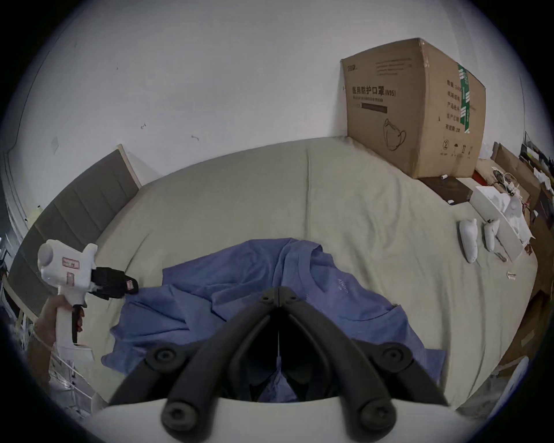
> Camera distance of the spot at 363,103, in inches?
23.2
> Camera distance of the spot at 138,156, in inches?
32.0
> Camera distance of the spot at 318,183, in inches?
18.3
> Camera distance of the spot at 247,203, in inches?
17.5
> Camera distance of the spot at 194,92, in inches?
25.6
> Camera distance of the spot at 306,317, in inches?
2.8
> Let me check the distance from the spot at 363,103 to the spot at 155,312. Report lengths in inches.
41.3
